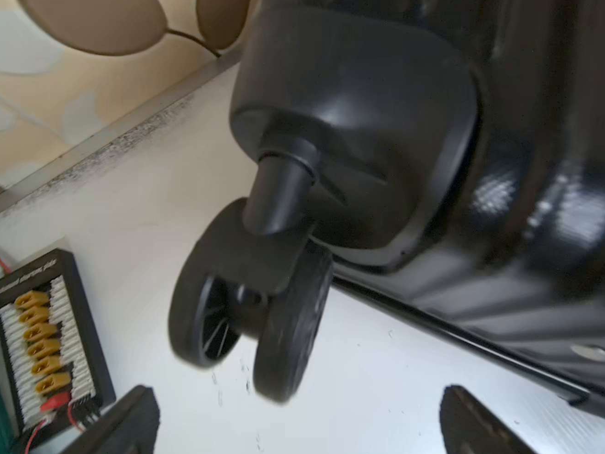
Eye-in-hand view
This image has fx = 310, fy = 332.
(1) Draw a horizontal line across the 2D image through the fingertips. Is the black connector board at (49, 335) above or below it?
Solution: Above
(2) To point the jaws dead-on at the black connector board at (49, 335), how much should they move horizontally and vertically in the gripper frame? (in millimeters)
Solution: 211 mm to the left, 107 mm down
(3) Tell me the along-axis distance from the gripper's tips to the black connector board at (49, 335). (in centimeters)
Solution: Approx. 13.1 cm
